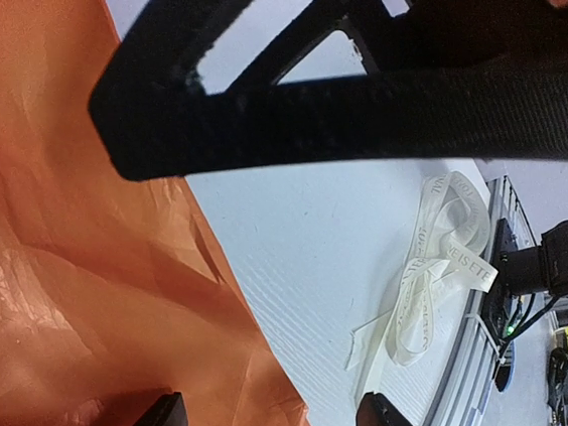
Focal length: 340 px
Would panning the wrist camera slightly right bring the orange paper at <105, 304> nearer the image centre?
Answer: No.
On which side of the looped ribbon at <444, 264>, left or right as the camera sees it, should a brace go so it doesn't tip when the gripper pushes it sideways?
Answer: Right.
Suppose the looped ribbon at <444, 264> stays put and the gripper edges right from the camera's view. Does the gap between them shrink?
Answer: Yes.
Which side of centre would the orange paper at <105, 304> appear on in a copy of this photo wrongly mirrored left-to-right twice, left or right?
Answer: Left.
